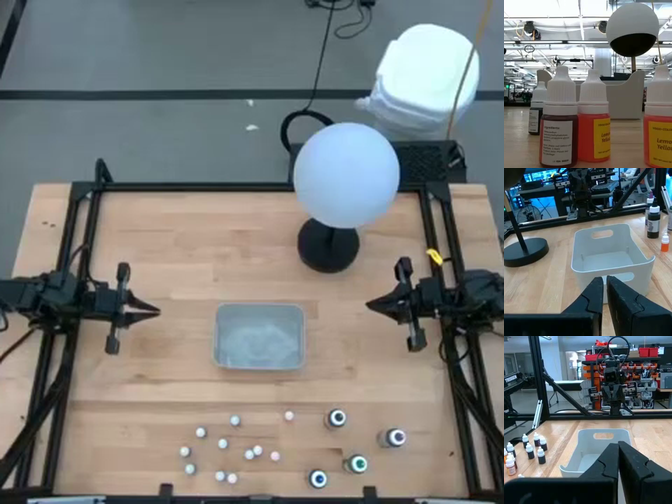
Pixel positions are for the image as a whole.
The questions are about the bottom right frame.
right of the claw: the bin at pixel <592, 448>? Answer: no
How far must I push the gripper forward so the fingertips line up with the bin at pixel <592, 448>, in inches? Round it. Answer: 12 in
